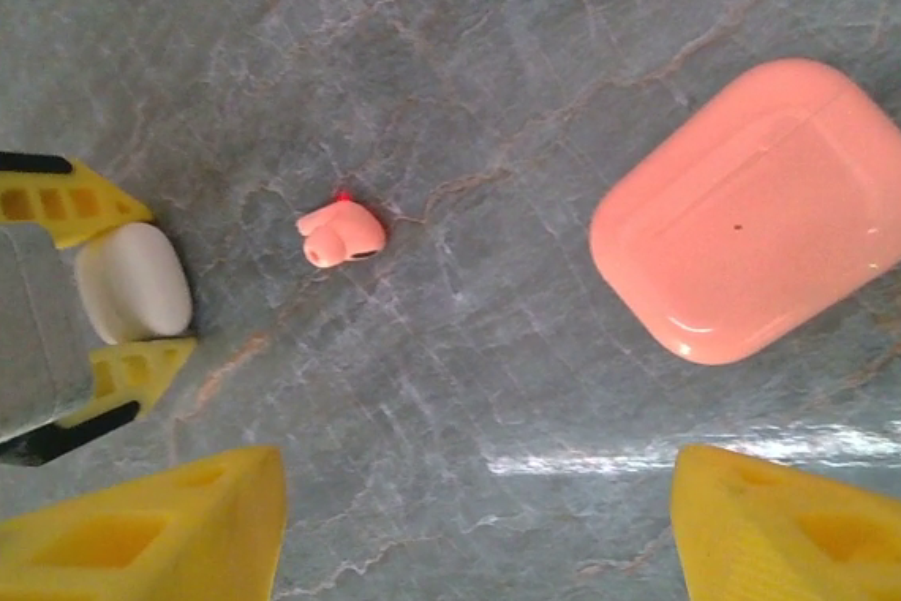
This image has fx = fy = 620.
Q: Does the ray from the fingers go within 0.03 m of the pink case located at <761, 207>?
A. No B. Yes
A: A.
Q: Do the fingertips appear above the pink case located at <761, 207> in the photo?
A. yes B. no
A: B.
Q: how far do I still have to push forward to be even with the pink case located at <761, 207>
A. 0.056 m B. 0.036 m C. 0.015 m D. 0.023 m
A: B.
